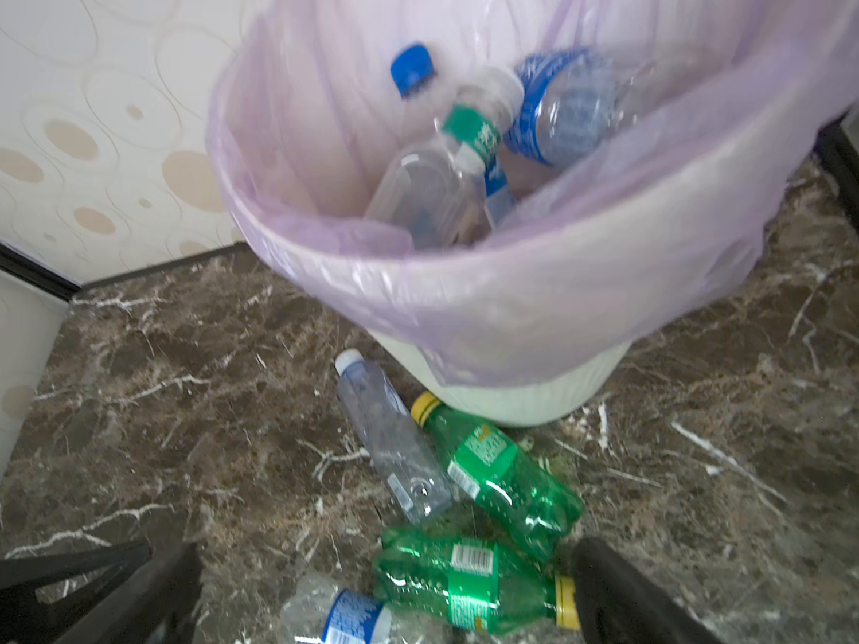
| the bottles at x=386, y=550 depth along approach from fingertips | 16 centimeters |
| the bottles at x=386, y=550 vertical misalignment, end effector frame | down by 21 centimeters |
